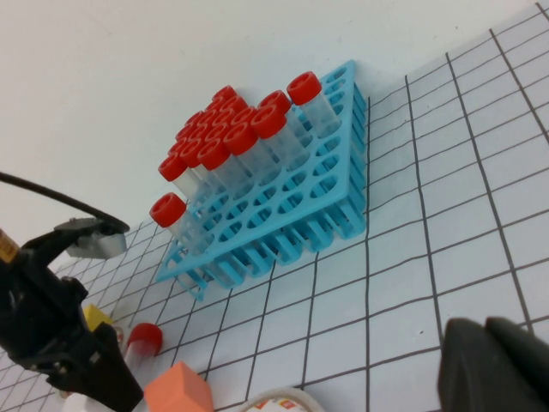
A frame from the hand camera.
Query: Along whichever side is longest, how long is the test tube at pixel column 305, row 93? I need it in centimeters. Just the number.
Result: 5.7
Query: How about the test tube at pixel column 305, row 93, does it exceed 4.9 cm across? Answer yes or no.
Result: No.
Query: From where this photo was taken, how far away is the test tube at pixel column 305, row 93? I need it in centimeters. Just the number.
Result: 44.3
